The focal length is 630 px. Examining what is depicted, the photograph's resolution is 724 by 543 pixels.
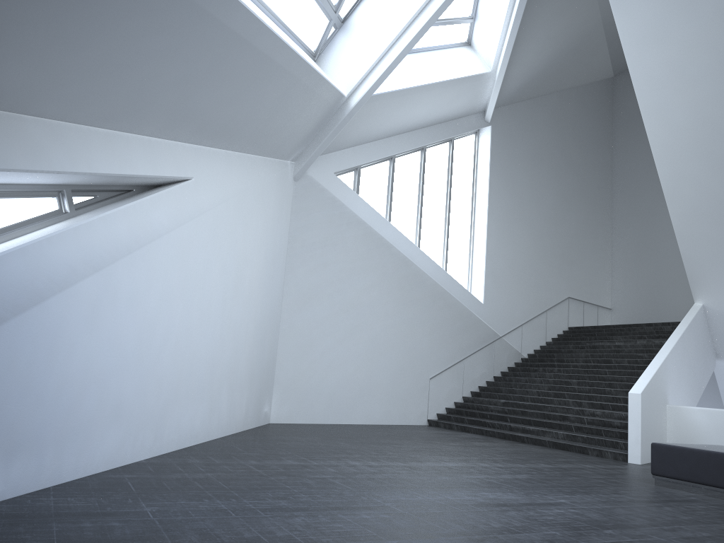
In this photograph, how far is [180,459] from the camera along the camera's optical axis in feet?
24.8

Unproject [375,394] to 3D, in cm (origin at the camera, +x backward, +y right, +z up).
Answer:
(-1606, 35, -316)

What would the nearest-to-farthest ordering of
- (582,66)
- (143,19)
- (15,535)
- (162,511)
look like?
(15,535)
(162,511)
(143,19)
(582,66)

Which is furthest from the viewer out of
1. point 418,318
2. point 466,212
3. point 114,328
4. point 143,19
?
point 466,212

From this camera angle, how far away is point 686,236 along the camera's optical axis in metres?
14.8

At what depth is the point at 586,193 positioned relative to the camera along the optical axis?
24589 mm

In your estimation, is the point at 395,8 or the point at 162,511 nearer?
the point at 162,511

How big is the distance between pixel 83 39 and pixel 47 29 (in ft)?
1.41

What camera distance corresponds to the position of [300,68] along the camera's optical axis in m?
9.59

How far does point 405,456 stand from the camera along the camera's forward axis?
9.67 metres

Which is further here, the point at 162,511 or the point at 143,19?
the point at 143,19

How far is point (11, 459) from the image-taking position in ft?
15.9

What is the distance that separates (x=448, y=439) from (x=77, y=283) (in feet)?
31.1

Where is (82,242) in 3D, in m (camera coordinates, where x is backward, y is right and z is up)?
(-5.82, -2.59, 0.27)

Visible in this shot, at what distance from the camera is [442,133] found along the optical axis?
18.7m

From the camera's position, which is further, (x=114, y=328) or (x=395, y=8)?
(x=395, y=8)

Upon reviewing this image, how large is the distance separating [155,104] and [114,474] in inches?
155

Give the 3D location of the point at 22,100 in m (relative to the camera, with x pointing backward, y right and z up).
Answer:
(-5.13, -2.78, 1.40)

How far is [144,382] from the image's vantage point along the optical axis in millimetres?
7192

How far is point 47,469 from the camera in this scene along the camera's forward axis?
5357 mm

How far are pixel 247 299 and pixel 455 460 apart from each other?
4580mm

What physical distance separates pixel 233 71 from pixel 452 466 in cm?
607

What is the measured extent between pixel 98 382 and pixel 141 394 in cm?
105
